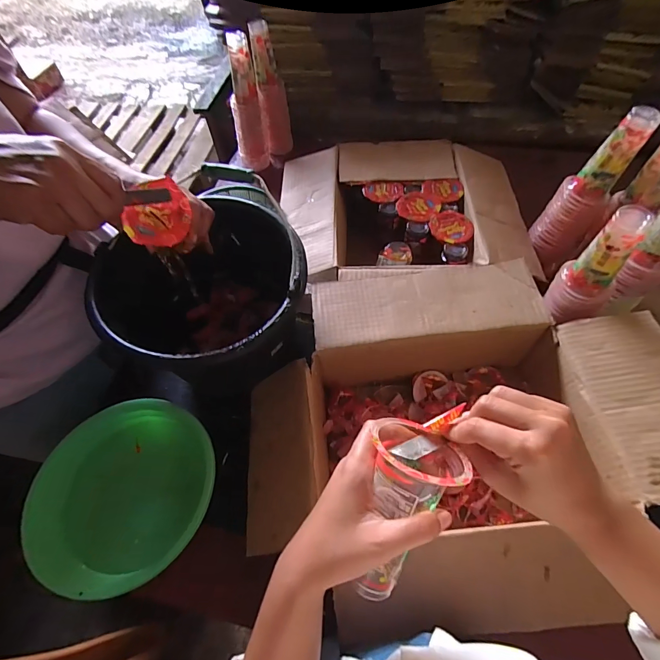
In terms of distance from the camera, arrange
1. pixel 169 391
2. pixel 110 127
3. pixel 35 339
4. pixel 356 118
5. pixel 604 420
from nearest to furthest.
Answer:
1. pixel 604 420
2. pixel 35 339
3. pixel 169 391
4. pixel 356 118
5. pixel 110 127

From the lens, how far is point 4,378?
0.491m

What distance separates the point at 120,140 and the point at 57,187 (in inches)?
88.20

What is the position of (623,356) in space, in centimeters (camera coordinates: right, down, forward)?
(37.0, 3.4, 46.9)

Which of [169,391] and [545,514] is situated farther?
[169,391]

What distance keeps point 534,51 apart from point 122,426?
1127 millimetres

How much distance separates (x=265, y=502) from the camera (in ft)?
1.535

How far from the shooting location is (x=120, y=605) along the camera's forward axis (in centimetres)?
99.1

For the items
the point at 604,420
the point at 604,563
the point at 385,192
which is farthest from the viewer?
the point at 385,192

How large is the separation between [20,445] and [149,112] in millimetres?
2398

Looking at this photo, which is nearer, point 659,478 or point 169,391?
point 659,478

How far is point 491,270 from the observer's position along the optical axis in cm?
57.1

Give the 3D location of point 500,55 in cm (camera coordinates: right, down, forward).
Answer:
(39.2, -63.4, 86.0)

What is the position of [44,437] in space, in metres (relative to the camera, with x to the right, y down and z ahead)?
(-0.440, 0.166, 0.575)

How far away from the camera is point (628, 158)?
51.6 centimetres

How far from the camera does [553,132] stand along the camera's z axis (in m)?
0.881

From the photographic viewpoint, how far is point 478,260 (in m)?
0.599

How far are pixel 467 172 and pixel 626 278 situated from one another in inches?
13.00

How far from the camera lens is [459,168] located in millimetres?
720

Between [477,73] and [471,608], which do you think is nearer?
[471,608]

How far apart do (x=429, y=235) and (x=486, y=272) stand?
0.125 metres

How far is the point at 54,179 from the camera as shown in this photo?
0.909ft

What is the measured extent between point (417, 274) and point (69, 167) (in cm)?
44.3
